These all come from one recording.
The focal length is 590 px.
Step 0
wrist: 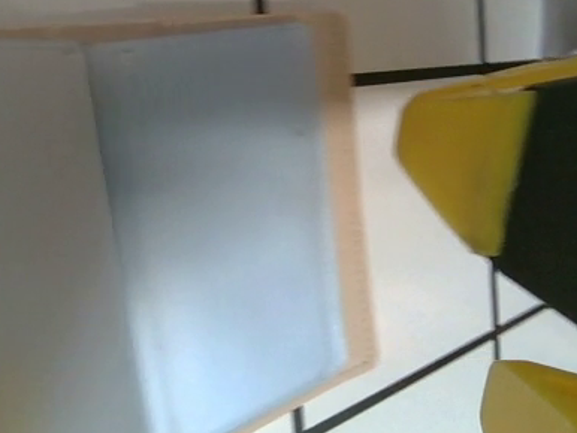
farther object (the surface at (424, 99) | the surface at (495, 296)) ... the surface at (495, 296)
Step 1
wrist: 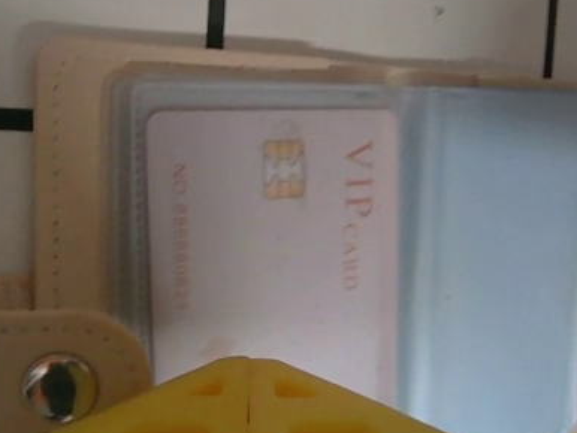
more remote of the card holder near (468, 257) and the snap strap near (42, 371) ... the card holder
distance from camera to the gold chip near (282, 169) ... 0.119 m
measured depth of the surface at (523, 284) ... 0.160 m
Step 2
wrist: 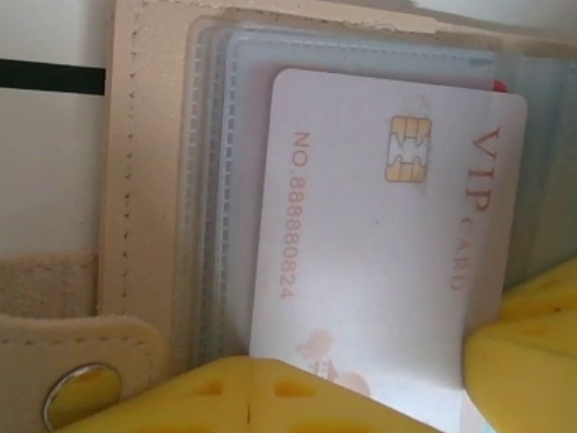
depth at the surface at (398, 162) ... 0.103 m
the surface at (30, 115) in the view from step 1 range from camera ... 0.099 m
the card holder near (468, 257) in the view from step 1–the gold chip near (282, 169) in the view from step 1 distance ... 0.056 m
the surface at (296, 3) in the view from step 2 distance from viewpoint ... 0.097 m
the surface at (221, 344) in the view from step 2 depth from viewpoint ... 0.095 m
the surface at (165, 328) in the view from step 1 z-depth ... 0.112 m
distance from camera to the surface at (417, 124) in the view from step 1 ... 0.136 m
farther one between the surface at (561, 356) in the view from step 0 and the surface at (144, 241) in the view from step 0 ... the surface at (561, 356) in the view from step 0
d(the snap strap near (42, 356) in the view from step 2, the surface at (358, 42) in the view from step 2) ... 0.068 m
